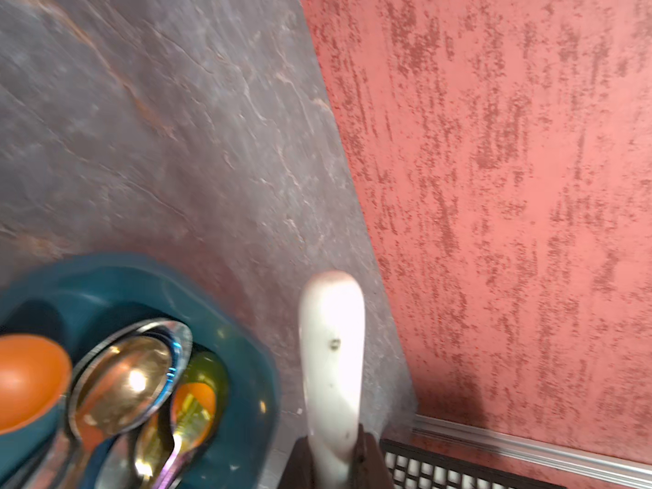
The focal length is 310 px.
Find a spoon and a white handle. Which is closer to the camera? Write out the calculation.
Spoon: pixel (4, 385), depth ~ 13.0 cm
White handle: pixel (330, 309), depth ~ 6.6 cm
Comparison: 6.6 < 13.0
Answer: white handle
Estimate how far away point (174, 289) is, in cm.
15.0
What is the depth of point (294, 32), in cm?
33.7
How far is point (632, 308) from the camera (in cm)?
42.6
